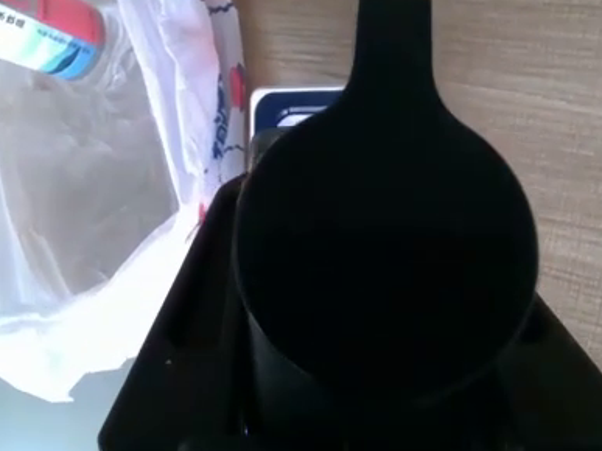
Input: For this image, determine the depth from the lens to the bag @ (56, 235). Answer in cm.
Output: 39.9 cm from the camera.
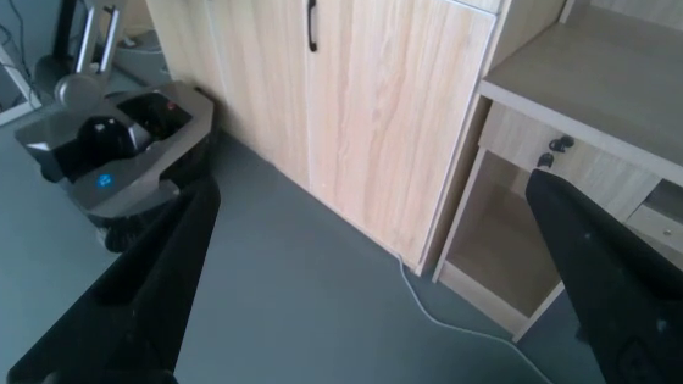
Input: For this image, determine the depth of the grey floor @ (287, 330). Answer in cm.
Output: 94.5 cm from the camera.
